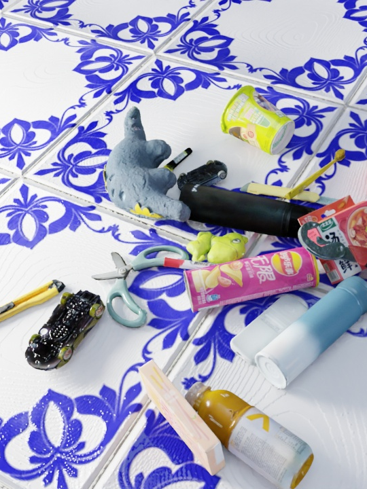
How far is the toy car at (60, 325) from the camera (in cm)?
97.9
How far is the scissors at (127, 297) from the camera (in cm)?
105.5
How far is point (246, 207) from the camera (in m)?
1.094
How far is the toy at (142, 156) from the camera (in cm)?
116.7
